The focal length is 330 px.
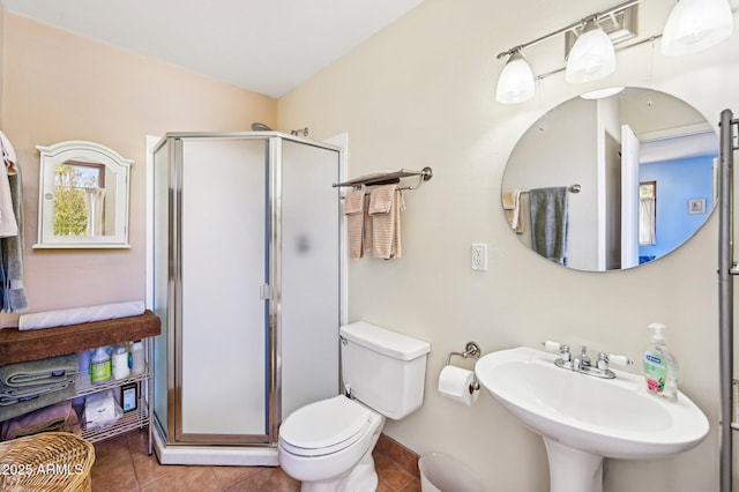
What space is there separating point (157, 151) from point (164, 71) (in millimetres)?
617

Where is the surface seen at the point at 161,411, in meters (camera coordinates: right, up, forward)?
(-1.27, -1.01, 2.00)

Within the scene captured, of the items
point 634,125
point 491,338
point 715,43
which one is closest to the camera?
point 715,43

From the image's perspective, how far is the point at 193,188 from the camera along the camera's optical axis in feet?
6.03

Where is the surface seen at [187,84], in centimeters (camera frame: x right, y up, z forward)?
(-129, 114, 232)

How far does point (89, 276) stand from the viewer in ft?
6.47

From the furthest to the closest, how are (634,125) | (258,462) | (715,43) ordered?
1. (258,462)
2. (634,125)
3. (715,43)

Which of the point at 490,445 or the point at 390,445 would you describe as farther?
the point at 390,445

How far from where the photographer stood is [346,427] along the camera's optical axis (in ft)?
4.94

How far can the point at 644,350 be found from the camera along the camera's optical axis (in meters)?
1.06

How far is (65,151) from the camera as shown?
1.87m

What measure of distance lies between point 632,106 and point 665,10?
28 cm

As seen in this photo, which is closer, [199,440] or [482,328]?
[482,328]

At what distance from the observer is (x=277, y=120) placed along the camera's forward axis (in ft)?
9.25

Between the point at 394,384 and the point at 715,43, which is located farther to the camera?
the point at 394,384

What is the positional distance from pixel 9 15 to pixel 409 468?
325cm

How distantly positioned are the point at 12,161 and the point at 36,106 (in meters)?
0.74

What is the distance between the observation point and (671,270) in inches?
39.9

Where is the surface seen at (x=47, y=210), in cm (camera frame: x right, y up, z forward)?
(-179, 20, 183)

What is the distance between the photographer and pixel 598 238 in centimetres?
116

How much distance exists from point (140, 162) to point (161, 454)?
5.81ft

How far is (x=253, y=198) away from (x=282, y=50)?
1006mm

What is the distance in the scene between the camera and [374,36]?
6.31 ft
